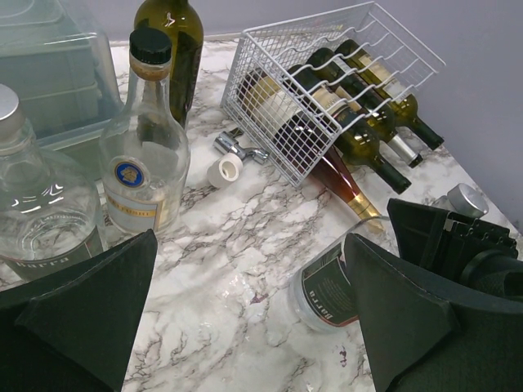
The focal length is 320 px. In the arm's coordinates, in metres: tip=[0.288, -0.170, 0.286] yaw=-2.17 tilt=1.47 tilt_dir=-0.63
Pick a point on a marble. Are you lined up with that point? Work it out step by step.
Marble: at (221, 330)
Going straight down, the gripper lands at: (184, 343)
Gap right in the picture ≈ 0.041 m
Gap up in the picture ≈ 0.017 m
Picture right, in the arm's axes = (cos(yaw), sin(yaw)) = (cos(-2.17), sin(-2.17)) = (-0.564, -0.826)
Picture up, in the arm's axes = (-sin(yaw), cos(yaw)) = (0.826, -0.564)
Move = gap right × picture right + gap up × picture up = 0.041 × (-0.564, -0.826) + 0.017 × (0.826, -0.564) = (-0.009, -0.043) m
New position = tip + move = (0.288, -0.170) + (-0.009, -0.043) = (0.279, -0.213) m
Length of the move = √((-0.009)² + (-0.043)²) = 0.044 m
Lined up (within 0.02 m)? 0.044 ≥ 0.02, so no
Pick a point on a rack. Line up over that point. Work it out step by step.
Rack: at (265, 52)
Going straight down, the gripper lands at: (184, 343)
Gap right in the picture ≈ 0.043 m
Gap up in the picture ≈ 0.342 m
Picture right, in the arm's axes = (cos(yaw), sin(yaw)) = (cos(-2.17), sin(-2.17)) = (-0.564, -0.826)
Picture up, in the arm's axes = (-sin(yaw), cos(yaw)) = (0.826, -0.564)
Move = gap right × picture right + gap up × picture up = 0.043 × (-0.564, -0.826) + 0.342 × (0.826, -0.564) = (0.258, -0.228) m
New position = tip + move = (0.288, -0.170) + (0.258, -0.228) = (0.546, -0.398) m
Length of the move = √(0.258² + (-0.228)²) = 0.344 m
Lined up to begin with (within 0.02 m)? 0.344 ≥ 0.02, so no
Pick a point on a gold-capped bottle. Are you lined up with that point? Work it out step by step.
Gold-capped bottle: at (173, 16)
Going straight down, the gripper lands at: (184, 343)
Gap right in the picture ≈ -0.073 m
Gap up in the picture ≈ 0.268 m
Picture right, in the arm's axes = (cos(yaw), sin(yaw)) = (cos(-2.17), sin(-2.17)) = (-0.564, -0.826)
Picture up, in the arm's axes = (-sin(yaw), cos(yaw)) = (0.826, -0.564)
Move = gap right × picture right + gap up × picture up = -0.073 × (-0.564, -0.826) + 0.268 × (0.826, -0.564) = (0.263, -0.091) m
New position = tip + move = (0.288, -0.170) + (0.263, -0.091) = (0.551, -0.261) m
Length of the move = √(0.263² + (-0.091)²) = 0.278 m
Lined up (within 0.02 m)? 0.278 ≥ 0.02, so no
